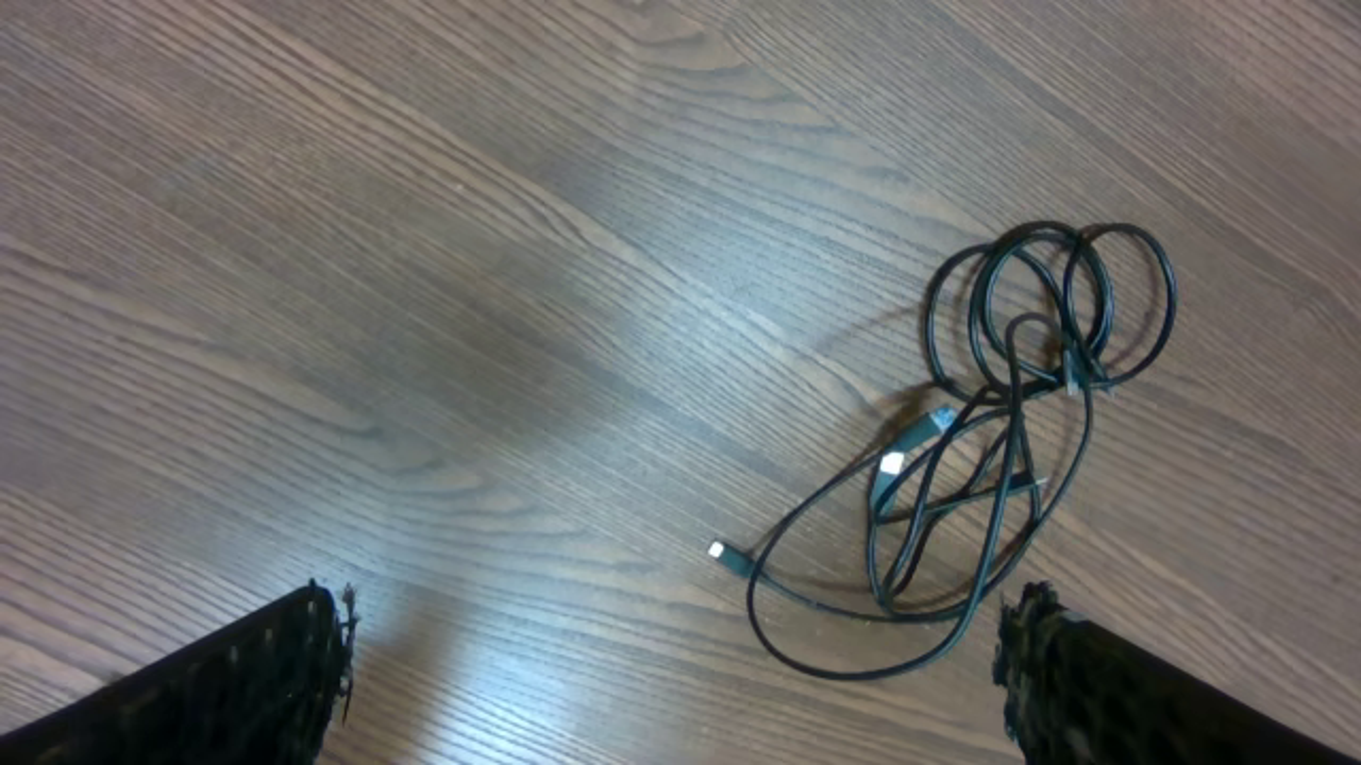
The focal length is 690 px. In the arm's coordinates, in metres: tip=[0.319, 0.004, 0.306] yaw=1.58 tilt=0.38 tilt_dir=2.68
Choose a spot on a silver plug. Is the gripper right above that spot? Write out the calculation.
Silver plug: at (919, 434)
Spot straight below the gripper: (585, 374)
Error right in the image ≈ 0.207 m
Error up in the image ≈ -0.038 m
Image right, in the arm's axes = (cos(yaw), sin(yaw)) = (cos(1.58), sin(1.58)) = (-0.009, 1.000)
Image up, in the arm's axes = (-sin(yaw), cos(yaw)) = (-1.000, -0.009)
Move = error right · image right + error up · image up = 0.207 · (-0.009, 1.000) + (-0.038) · (-1.000, -0.009) = (0.036, 0.207) m
Goal = tip + move = (0.319, 0.004) + (0.036, 0.207) = (0.355, 0.211) m
Length of the move = √(0.036² + 0.207²) = 0.210 m
Lined up (within 0.02 m)? 0.210 ≥ 0.02, so no
